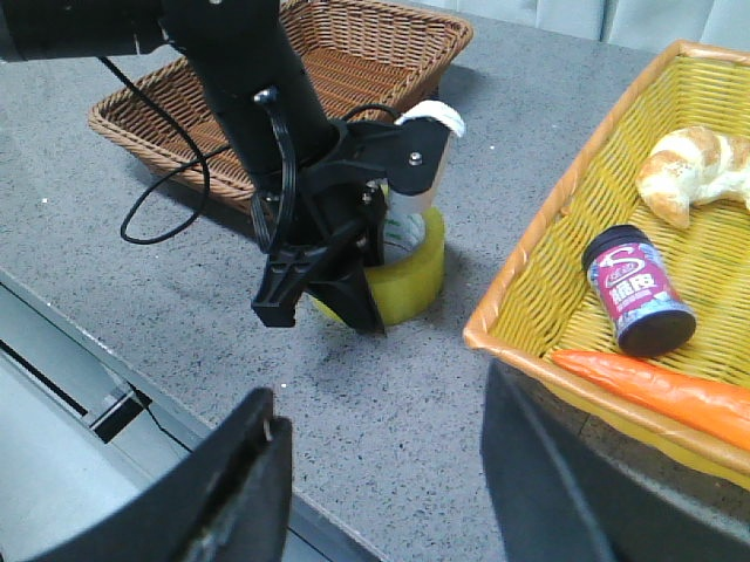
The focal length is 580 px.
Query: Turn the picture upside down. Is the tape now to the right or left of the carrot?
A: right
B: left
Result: A: right
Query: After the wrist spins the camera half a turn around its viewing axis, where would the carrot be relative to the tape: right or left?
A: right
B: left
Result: B: left
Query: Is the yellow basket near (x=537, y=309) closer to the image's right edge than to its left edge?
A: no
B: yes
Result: B: yes
